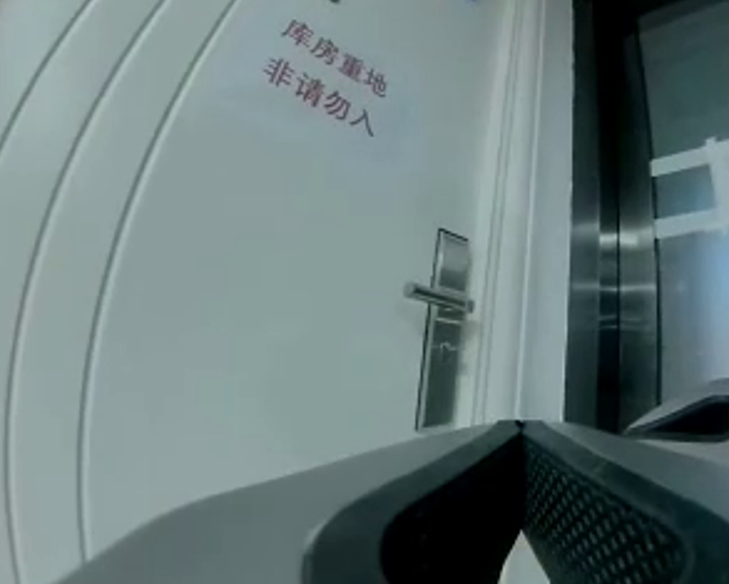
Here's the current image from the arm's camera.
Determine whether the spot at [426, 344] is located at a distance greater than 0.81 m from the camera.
No
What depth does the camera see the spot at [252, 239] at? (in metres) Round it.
0.49
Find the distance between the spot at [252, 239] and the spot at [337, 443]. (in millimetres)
285
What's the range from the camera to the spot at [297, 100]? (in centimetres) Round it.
52
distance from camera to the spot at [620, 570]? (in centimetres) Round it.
6
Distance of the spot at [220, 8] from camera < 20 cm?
No
